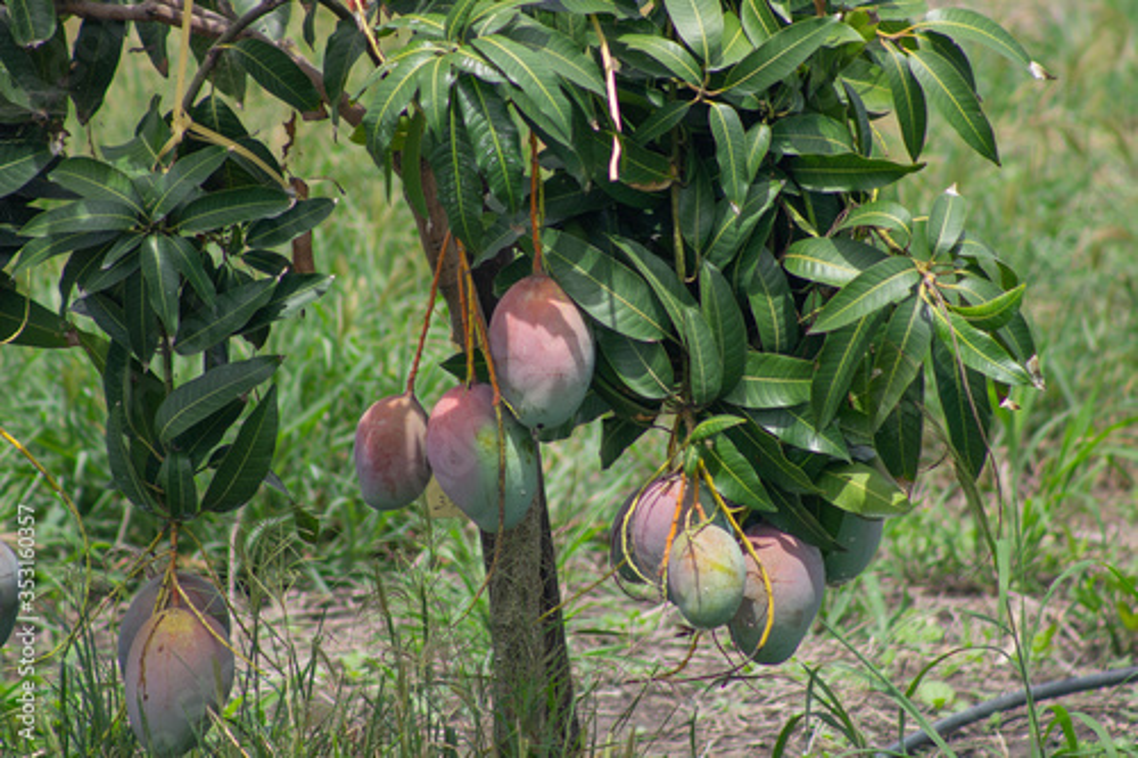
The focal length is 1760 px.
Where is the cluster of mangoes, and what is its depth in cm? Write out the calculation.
Pixel: (731, 565)
Edge pixels: (611, 533), (850, 579)
Size in pixels = sqrt((850 - 611)^2 + (579 - 533)^2) = 243 px
True size ≈ 20.0 cm
Distance = focal length * true size / size in pixels = 1760 * 20.0 / 243 = 144.9 cm
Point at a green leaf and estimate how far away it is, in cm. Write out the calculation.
Pixel: (845, 171)
Edge pixels: (788, 171), (920, 169)
Size in pixels = sqrt((920 - 788)^2 + (171 - 169)^2) = 132 px
True size ≈ 10.6 cm
Distance = focal length * true size / size in pixels = 1760 * 10.6 / 132 = 141.3 cm
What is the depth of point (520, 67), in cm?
130.7
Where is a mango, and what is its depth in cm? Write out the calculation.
Pixel: (540, 351)
Edge pixels: (531, 276), (551, 424)
Size in pixels = sqrt((551 - 531)^2 + (424 - 276)^2) = 149 px
True size ≈ 11.8 cm
Distance = focal length * true size / size in pixels = 1760 * 11.8 / 149 = 139.4 cm
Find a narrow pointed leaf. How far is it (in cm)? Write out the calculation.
Pixel: (246, 458)
Edge pixels: (219, 511), (276, 394)
Size in pixels = sqrt((276 - 219)^2 + (511 - 394)^2) = 130 px
True size ≈ 11.3 cm
Distance = focal length * true size / size in pixels = 1760 * 11.3 / 130 = 153.0 cm
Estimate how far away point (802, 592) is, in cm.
144.3
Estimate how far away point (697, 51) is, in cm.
138.3
